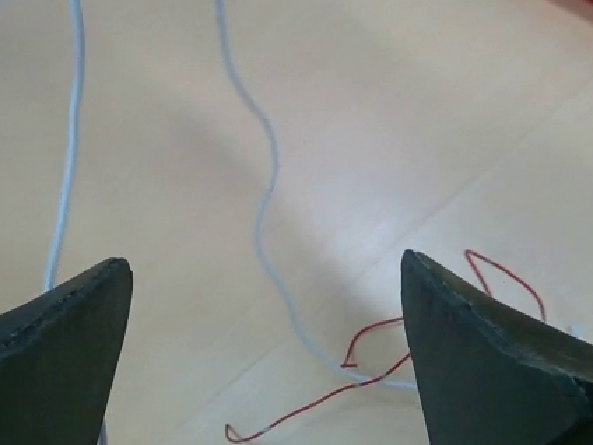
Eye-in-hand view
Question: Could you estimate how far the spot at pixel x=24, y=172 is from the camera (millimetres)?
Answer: ~436 mm.

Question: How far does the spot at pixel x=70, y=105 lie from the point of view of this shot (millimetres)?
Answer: ~436 mm.

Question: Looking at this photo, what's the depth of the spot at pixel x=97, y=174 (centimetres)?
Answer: ~40.7 cm.

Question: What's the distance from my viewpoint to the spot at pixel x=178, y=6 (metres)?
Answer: ~0.457 m.

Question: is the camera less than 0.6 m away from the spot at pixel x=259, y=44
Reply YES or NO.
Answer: YES.

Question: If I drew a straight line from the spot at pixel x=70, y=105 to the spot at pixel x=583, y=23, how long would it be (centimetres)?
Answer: ~37.0 cm.

